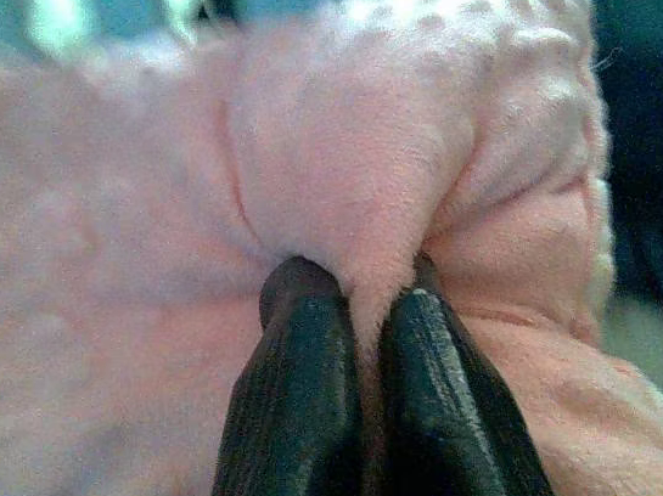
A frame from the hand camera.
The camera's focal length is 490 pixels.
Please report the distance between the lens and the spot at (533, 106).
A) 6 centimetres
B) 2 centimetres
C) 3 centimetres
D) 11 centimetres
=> D)
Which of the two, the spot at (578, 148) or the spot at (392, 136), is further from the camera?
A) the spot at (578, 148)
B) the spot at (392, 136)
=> A)
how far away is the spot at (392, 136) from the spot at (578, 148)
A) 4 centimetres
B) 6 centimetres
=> B)
